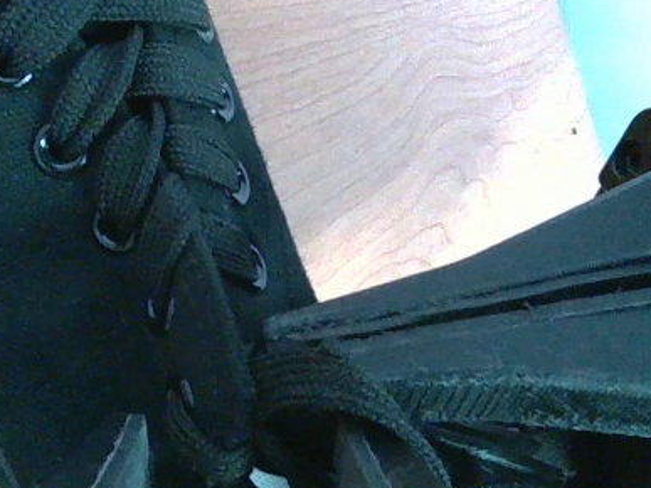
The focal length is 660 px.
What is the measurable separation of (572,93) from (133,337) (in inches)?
20.80

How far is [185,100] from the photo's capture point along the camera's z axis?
111 mm

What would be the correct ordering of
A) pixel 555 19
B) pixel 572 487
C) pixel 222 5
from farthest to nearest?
1. pixel 555 19
2. pixel 222 5
3. pixel 572 487

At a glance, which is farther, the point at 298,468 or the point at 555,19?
the point at 555,19

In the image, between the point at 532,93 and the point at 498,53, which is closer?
the point at 498,53

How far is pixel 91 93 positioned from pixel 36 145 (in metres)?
0.013

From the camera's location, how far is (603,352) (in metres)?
0.090

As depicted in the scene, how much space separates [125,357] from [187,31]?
0.196 ft

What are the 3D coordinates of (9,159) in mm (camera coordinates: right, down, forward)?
(-51, -14, 100)

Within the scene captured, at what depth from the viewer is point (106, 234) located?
109 millimetres

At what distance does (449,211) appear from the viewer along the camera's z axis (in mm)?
323

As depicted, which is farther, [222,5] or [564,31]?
[564,31]

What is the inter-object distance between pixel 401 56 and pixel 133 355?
0.233 m

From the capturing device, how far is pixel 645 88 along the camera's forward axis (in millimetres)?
635

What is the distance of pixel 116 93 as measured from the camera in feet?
0.338

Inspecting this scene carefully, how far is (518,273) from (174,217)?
5.4cm

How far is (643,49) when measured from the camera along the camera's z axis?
0.623 meters

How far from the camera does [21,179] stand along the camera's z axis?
0.101m

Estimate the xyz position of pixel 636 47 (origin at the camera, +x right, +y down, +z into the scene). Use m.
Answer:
(0.278, -0.177, 0.624)

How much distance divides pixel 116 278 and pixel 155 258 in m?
0.010

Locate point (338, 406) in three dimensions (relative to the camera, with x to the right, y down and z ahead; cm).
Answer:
(0.1, 2.1, 8.8)

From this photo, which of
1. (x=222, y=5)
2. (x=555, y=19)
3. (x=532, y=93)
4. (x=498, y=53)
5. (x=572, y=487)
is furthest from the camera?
(x=555, y=19)

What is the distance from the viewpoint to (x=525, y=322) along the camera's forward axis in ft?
0.312
